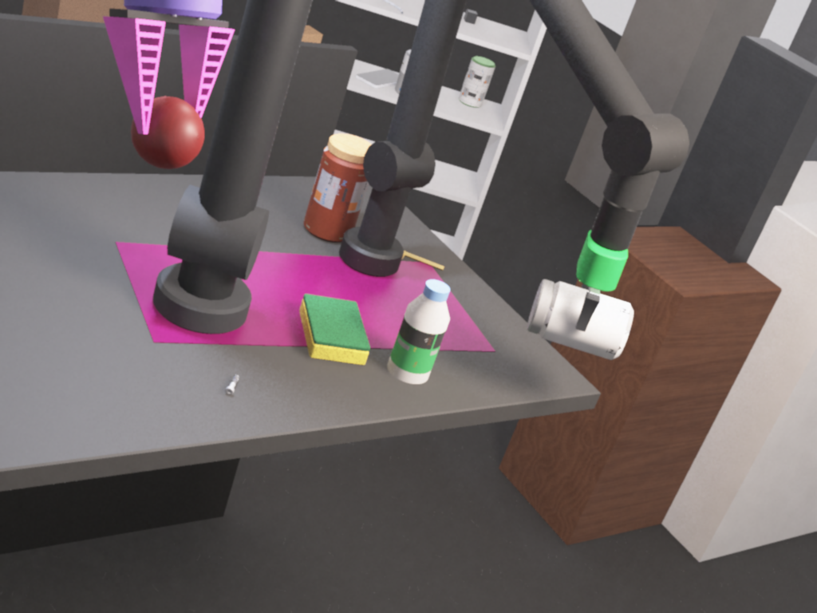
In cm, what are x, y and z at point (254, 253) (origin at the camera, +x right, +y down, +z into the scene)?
(-18.1, -6.2, 141.1)

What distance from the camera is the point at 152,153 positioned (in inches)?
36.51

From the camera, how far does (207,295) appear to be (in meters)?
1.42

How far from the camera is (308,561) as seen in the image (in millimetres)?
2472

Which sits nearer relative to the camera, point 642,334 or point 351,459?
point 642,334

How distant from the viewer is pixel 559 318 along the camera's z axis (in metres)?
1.42

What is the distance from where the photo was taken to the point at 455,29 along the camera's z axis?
1537 mm

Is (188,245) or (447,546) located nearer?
(188,245)

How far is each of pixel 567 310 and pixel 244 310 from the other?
0.39 m

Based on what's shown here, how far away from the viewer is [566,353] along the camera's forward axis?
274.3cm

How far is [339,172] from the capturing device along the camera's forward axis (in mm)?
1671

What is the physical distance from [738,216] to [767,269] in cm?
13.7

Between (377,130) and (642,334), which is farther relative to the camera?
(377,130)

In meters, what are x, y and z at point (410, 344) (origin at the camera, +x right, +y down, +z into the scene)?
(0.002, 0.046, 1.443)

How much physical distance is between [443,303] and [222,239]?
0.27 metres

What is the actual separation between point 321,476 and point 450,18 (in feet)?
4.73

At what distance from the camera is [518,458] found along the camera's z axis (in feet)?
9.50
